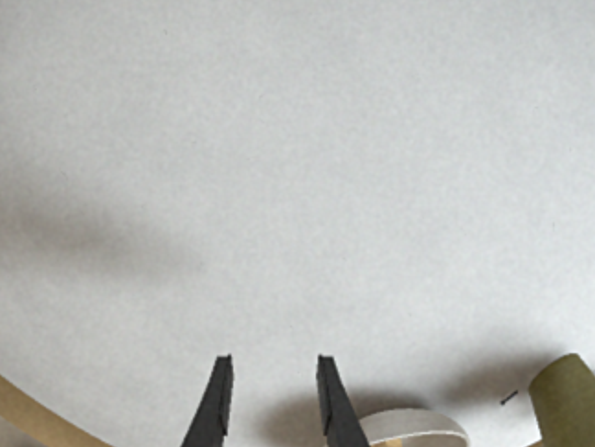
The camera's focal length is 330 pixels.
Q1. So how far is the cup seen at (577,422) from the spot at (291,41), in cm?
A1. 28.0 cm

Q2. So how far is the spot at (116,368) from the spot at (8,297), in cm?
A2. 9.0 cm

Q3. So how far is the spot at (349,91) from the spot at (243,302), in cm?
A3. 10.5 cm

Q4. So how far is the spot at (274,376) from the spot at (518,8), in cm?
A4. 22.4 cm

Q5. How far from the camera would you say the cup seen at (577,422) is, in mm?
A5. 139 mm

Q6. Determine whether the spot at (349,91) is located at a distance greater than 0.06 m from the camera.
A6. yes

